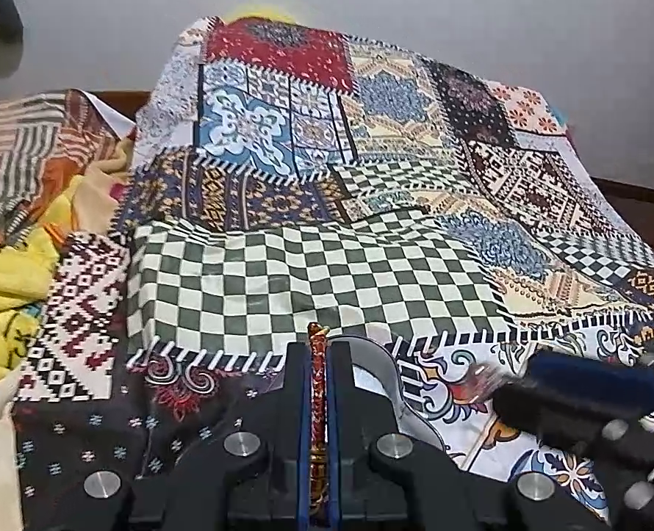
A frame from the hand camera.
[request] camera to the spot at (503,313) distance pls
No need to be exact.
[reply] 30 centimetres
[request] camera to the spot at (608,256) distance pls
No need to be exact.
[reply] 44 centimetres
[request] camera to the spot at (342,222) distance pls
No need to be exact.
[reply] 44 centimetres
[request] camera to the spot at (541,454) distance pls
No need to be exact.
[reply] 24 centimetres
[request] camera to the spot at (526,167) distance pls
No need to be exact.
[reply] 67 centimetres
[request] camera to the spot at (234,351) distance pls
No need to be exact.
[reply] 26 centimetres
